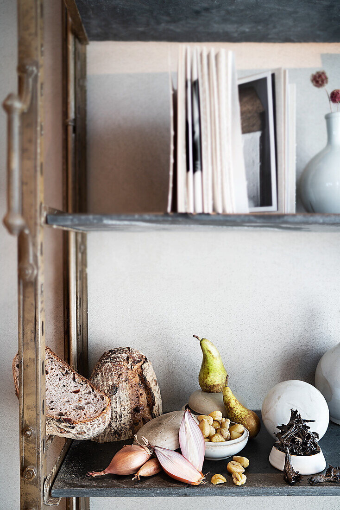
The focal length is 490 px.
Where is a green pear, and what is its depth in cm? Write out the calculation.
Position in the image: (240, 412)
Edge pixels: (223, 388), (257, 433)
Size in pixels = √((257 − 223)² + (433 − 388)²) = 56 px
Physical size ≈ 10.1 cm
Distance from the camera = focal length × physical size ÷ size in pixels = 490 × 10.1 ÷ 56 = 88.4 cm
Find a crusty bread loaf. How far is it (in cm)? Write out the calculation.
Position in the image: (70, 401)
Edge pixels: (17, 355), (100, 432)
Size in pixels = √((100 − 17)² + (432 − 355)²) = 113 px
Physical size ≈ 19.6 cm
Distance from the camera = focal length × physical size ÷ size in pixels = 490 × 19.6 ÷ 113 = 85.0 cm
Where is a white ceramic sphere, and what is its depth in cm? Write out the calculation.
Position in the image: (294, 402)
Edge pixels: (262, 403), (328, 409)
Size in pixels = √((328 − 262)² + (409 − 403)²) = 66 px
Physical size ≈ 11.4 cm
Distance from the camera = focal length × physical size ÷ size in pixels = 490 × 11.4 ÷ 66 = 84.6 cm
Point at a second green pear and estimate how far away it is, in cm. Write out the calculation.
Position in the image: (211, 368)
Edge pixels: (206, 338), (215, 392)
Size in pixels = √((215 − 206)² + (392 − 338)²) = 55 px
Physical size ≈ 10.5 cm
Distance from the camera = focal length × physical size ÷ size in pixels = 490 × 10.5 ÷ 55 = 93.5 cm
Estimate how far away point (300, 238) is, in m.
1.054
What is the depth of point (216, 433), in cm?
83.9
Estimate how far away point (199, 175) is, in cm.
76.9
